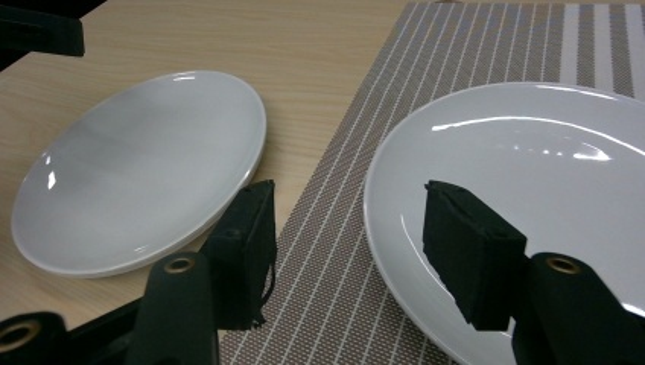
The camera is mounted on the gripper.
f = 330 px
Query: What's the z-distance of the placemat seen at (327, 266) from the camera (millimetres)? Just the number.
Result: 198
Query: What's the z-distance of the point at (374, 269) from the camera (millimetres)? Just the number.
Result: 192
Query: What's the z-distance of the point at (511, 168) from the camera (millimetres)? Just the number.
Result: 217
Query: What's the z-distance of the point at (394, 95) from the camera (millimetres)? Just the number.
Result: 281
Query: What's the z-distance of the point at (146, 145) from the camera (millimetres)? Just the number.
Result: 296
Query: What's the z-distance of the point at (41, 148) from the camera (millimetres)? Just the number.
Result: 329
